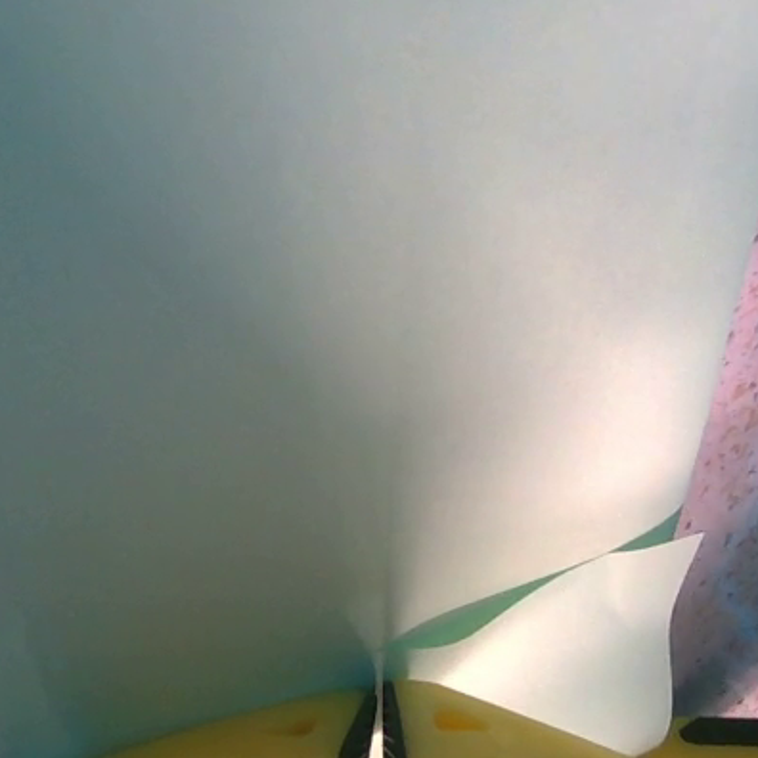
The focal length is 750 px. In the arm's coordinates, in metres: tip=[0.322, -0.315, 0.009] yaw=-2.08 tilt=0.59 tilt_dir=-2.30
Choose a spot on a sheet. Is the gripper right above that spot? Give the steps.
Sheet: pixel (224, 324)
Spot straight below the gripper: (366, 711)
Offset right in the picture ≈ -0.012 m
Offset up in the picture ≈ 0.057 m
Picture right, in the arm's axes = (cos(yaw), sin(yaw)) = (cos(-2.08), sin(-2.08)) = (-0.487, -0.873)
Picture up, in the arm's axes = (-sin(yaw), cos(yaw)) = (0.873, -0.487)
Move = offset right × picture right + offset up × picture up = -0.012 × (-0.487, -0.873) + 0.057 × (0.873, -0.487) = (0.056, -0.017) m
Goal = tip + move = (0.322, -0.315) + (0.056, -0.017) = (0.378, -0.332) m
Distance to move = √(0.056² + (-0.017)²) = 0.059 m
Lined up (within 0.02 m)? 0.059 ≥ 0.02, so no
